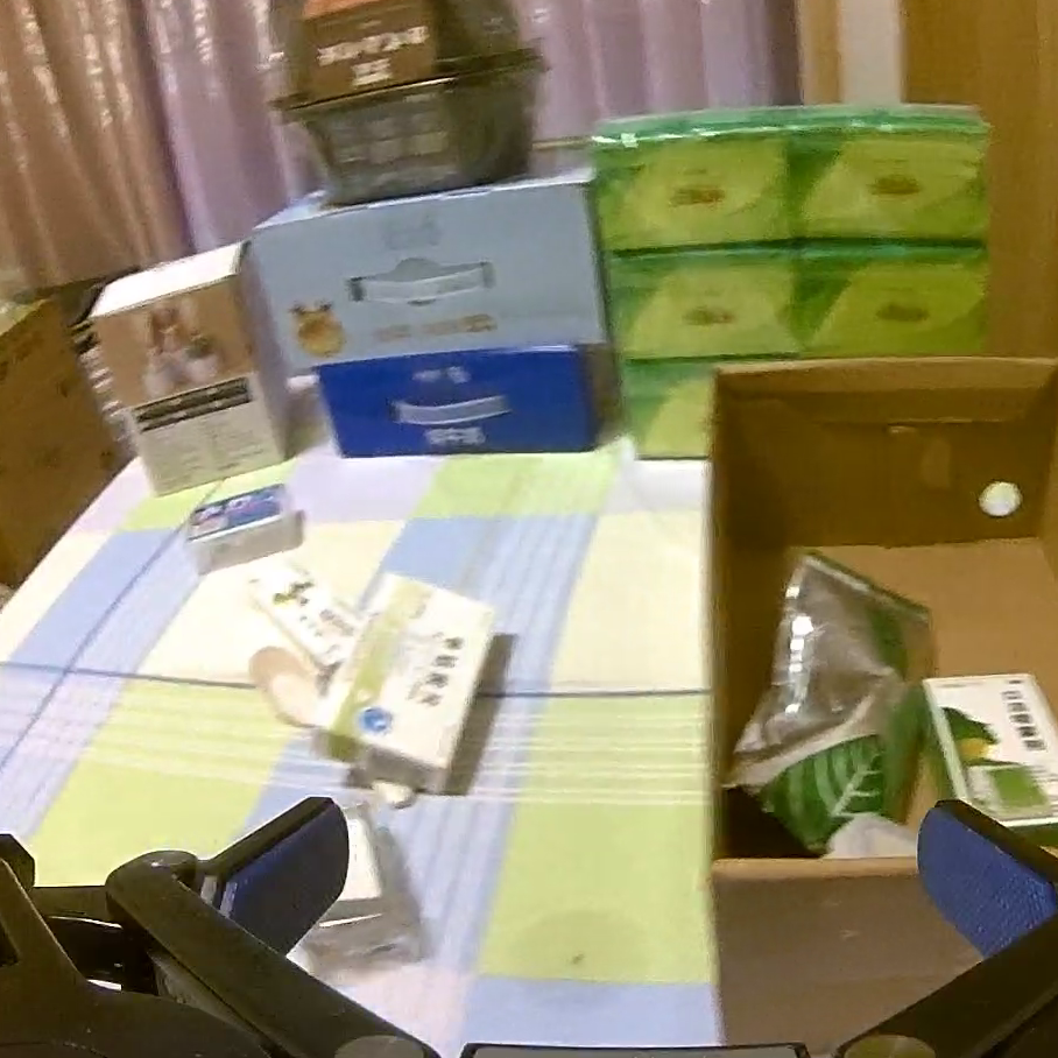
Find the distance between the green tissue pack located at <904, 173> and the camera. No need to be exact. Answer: About 20 in.
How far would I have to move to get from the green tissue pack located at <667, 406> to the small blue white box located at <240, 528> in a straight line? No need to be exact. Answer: Somewhere around 13 in.
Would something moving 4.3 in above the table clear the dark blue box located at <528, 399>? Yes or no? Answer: yes
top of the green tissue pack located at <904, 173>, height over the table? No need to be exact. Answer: It reaches 10 in.
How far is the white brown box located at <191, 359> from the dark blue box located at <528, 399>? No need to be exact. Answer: roughly 12 in
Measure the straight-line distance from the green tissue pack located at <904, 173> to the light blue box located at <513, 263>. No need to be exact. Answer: Around 11 in.
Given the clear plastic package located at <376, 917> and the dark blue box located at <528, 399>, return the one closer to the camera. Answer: the clear plastic package
